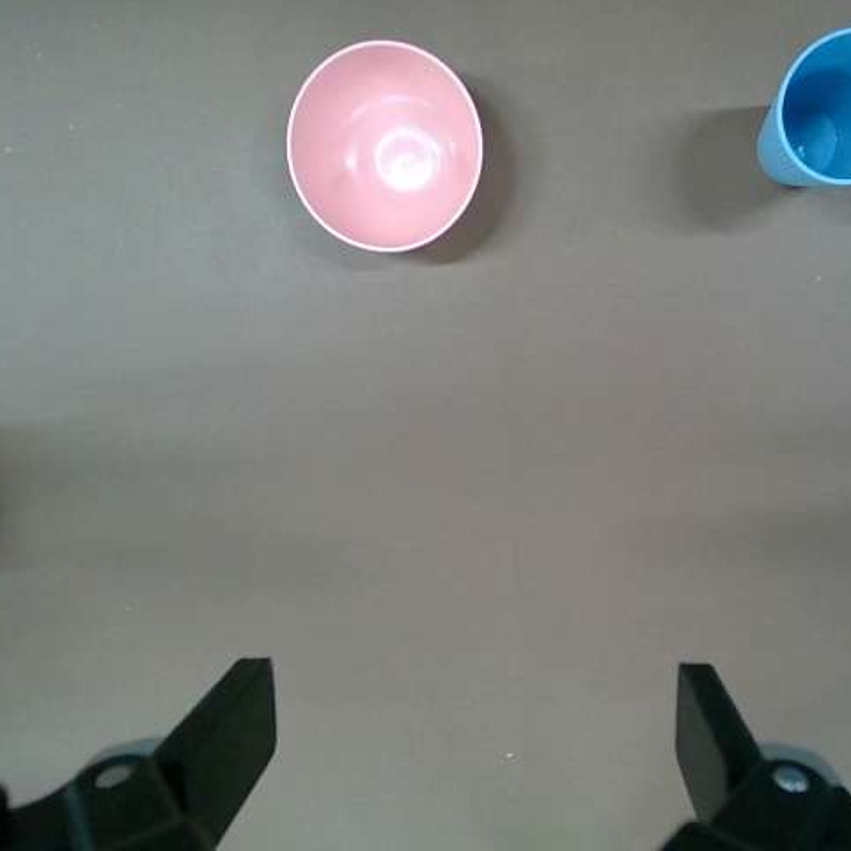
With respect to the gripper tips, the lateral displacement of the pink bowl located at (383,132) is 9.0 cm left.
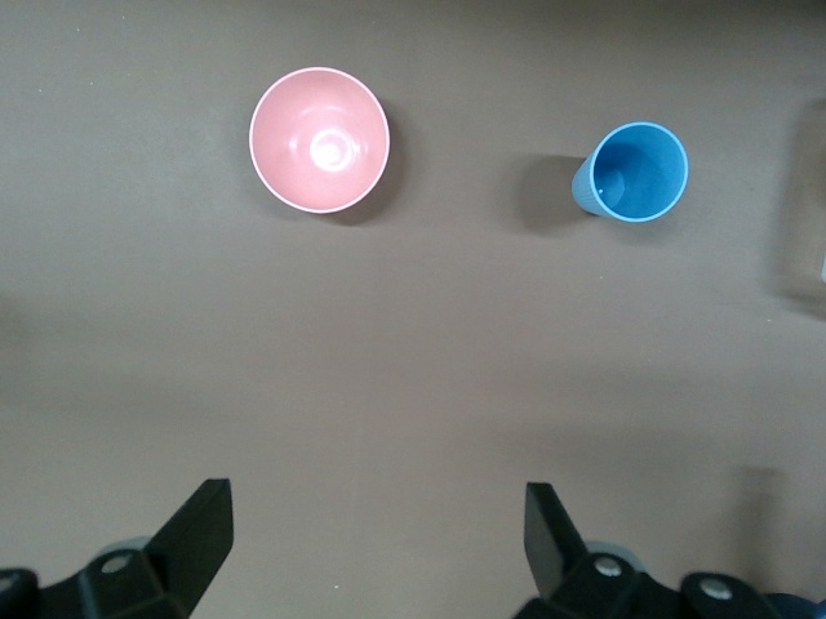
With respect to the gripper tips, the lateral displacement of the pink bowl located at (319,134) is 8.6 cm left.
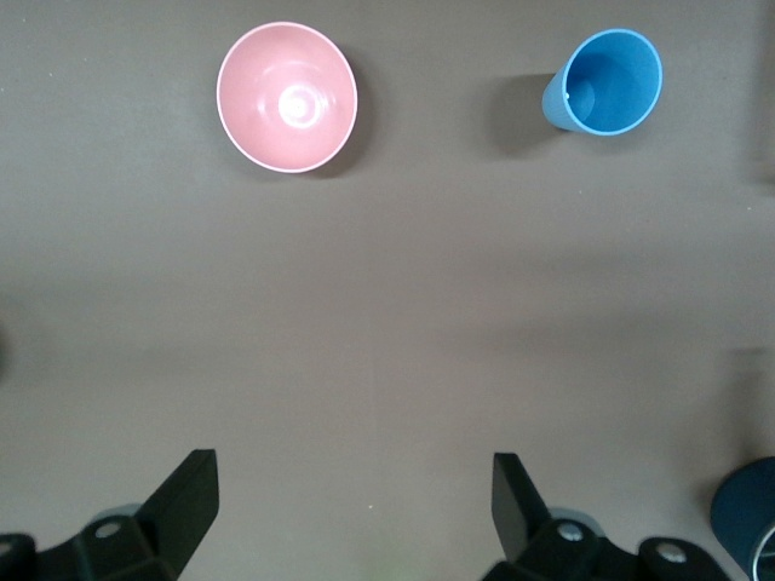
With respect to the gripper tips, the lateral displacement of the pink bowl located at (286,81) is 9.3 cm left.
